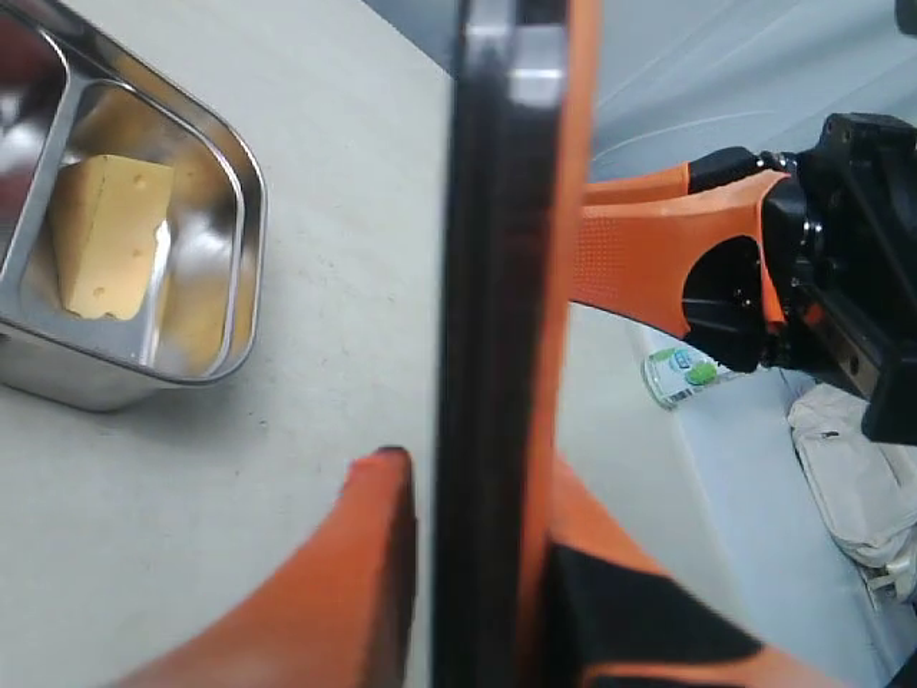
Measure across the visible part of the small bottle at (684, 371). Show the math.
Physical size: about 6.6 cm
Edges: (672, 347), (696, 393)
Size in pixels = sqrt((696 - 672)^2 + (393 - 347)^2) = 52 px
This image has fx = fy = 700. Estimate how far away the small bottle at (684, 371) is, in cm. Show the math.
Distance from the camera = focal length * physical size / size in pixels = 700 * 6.6 / 52 = 88.8 cm
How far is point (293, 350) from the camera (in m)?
0.41
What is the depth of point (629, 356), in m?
0.92
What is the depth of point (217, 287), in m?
0.33
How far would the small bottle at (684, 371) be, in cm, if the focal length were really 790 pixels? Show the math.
Distance from the camera = focal length * physical size / size in pixels = 790 * 6.6 / 52 = 100.3 cm
